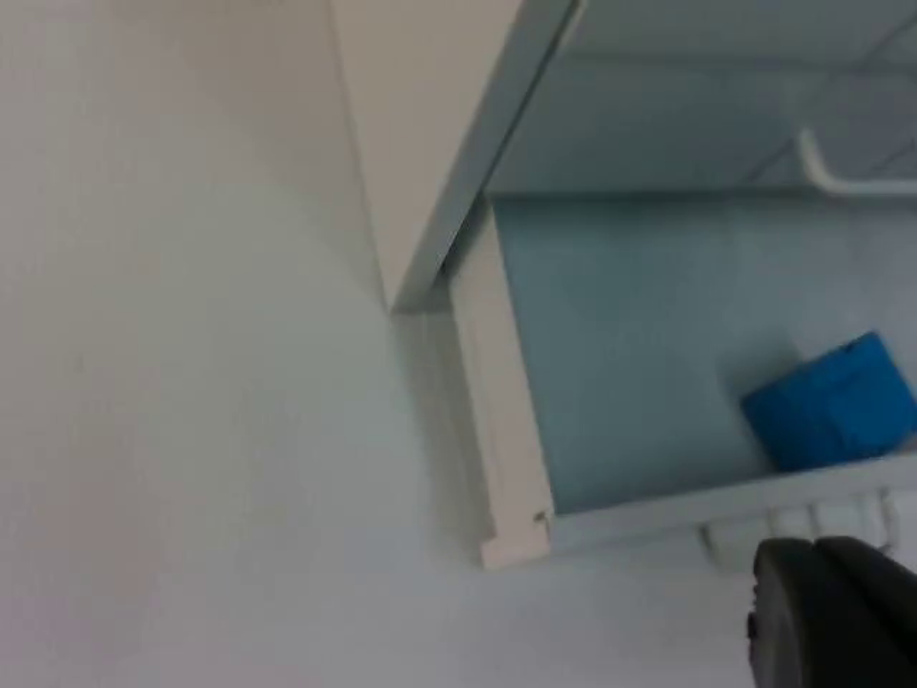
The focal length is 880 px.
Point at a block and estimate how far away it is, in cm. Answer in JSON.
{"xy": [831, 406], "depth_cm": 40.5}
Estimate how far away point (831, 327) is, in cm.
49.6
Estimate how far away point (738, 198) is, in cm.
49.5
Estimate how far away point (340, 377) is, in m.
0.399
